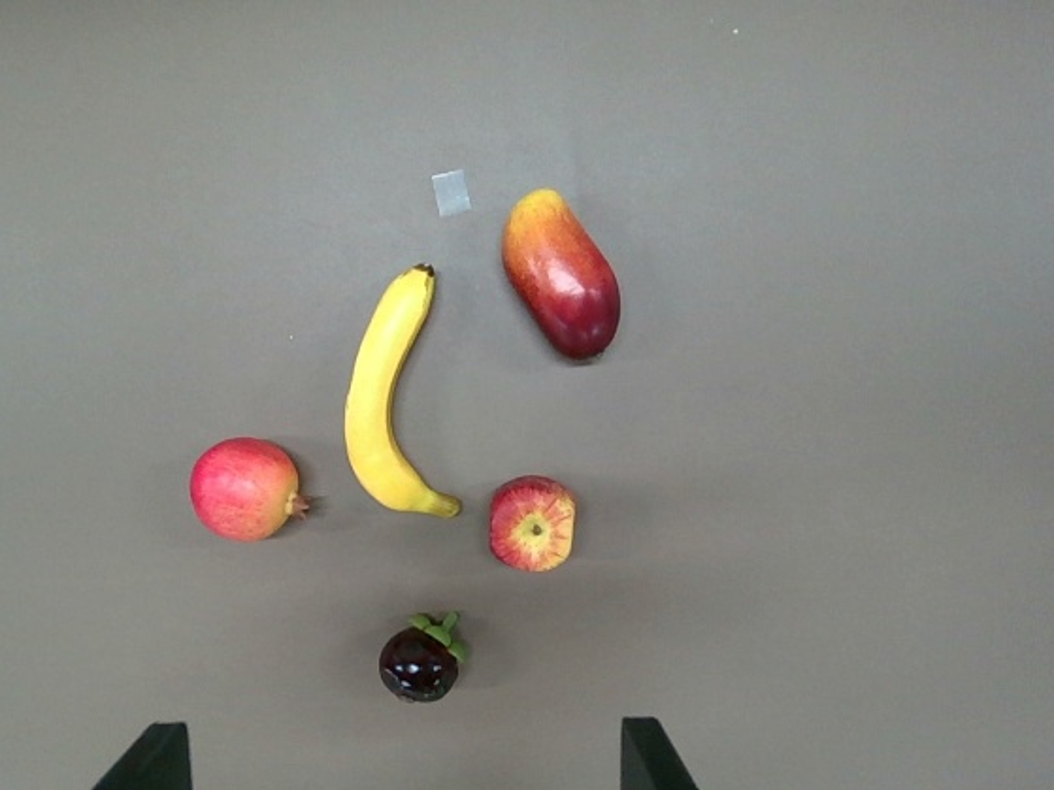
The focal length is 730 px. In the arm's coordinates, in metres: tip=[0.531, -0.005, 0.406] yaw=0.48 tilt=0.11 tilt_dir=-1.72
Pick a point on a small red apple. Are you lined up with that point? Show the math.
Small red apple: pixel (532, 513)
Spot straight below the gripper: (477, 447)
Error right in the image ≈ 0.039 m
Error up in the image ≈ -0.037 m
Image right, in the arm's axes = (cos(yaw), sin(yaw)) = (cos(0.48), sin(0.48)) = (0.887, 0.462)
Image up, in the arm's axes = (-sin(yaw), cos(yaw)) = (-0.462, 0.887)
Move = error right * image right + error up * image up = 0.039 * (0.887, 0.462) + (-0.037) * (-0.462, 0.887) = (0.052, -0.015) m
New position = tip + move = (0.531, -0.005) + (0.052, -0.015) = (0.583, -0.020) m
Length of the move = sqrt(0.052^2 + (-0.015)^2) = 0.054 m
Lined up (within 0.02 m)? 0.054 >= 0.02, so no
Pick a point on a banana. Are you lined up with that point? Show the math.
Banana: pixel (381, 466)
Spot straight below the gripper: (477, 447)
Error right in the image ≈ -0.069 m
Error up in the image ≈ -0.008 m
Image right, in the arm's axes = (cos(yaw), sin(yaw)) = (cos(0.48), sin(0.48)) = (0.887, 0.462)
Image up, in the arm's axes = (-sin(yaw), cos(yaw)) = (-0.462, 0.887)
Move = error right * image right + error up * image up = -0.069 * (0.887, 0.462) + (-0.008) * (-0.462, 0.887) = (-0.058, -0.039) m
New position = tip + move = (0.531, -0.005) + (-0.058, -0.039) = (0.473, -0.044) m
Length of the move = sqrt((-0.058)^2 + (-0.039)^2) = 0.070 m
Lined up (within 0.02 m)? 0.070 >= 0.02, so no
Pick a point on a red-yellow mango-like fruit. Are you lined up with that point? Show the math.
Red-yellow mango-like fruit: pixel (557, 268)
Spot straight below the gripper: (477, 447)
Error right in the image ≈ 0.057 m
Error up in the image ≈ 0.129 m
Image right, in the arm's axes = (cos(yaw), sin(yaw)) = (cos(0.48), sin(0.48)) = (0.887, 0.462)
Image up, in the arm's axes = (-sin(yaw), cos(yaw)) = (-0.462, 0.887)
Move = error right * image right + error up * image up = 0.057 * (0.887, 0.462) + 0.129 * (-0.462, 0.887) = (-0.009, 0.141) m
New position = tip + move = (0.531, -0.005) + (-0.009, 0.141) = (0.522, 0.136) m
Length of the move = sqrt((-0.009)^2 + 0.141^2) = 0.141 m
Lined up (within 0.02 m)? 0.141 >= 0.02, so no
